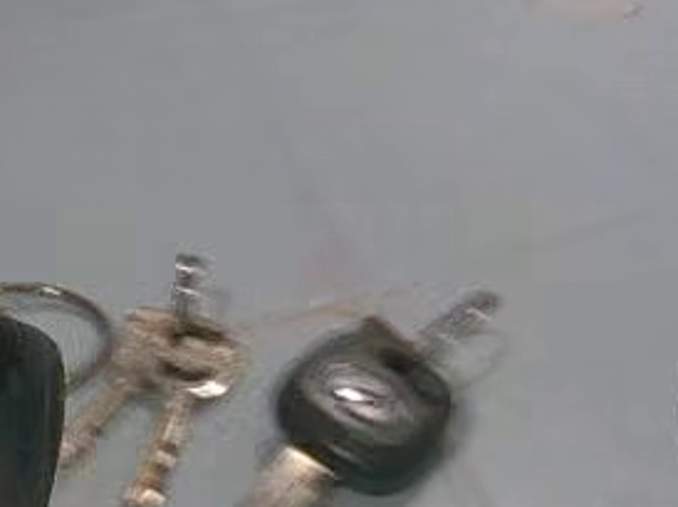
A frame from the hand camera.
the spot at pixel (508, 458) camera depth (cm) = 20
closer to camera (the spot at pixel (555, 223) vs the black-headed key) = black-headed key
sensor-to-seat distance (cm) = can't see any seat
camera range to the spot at pixel (315, 157) (cm) = 32
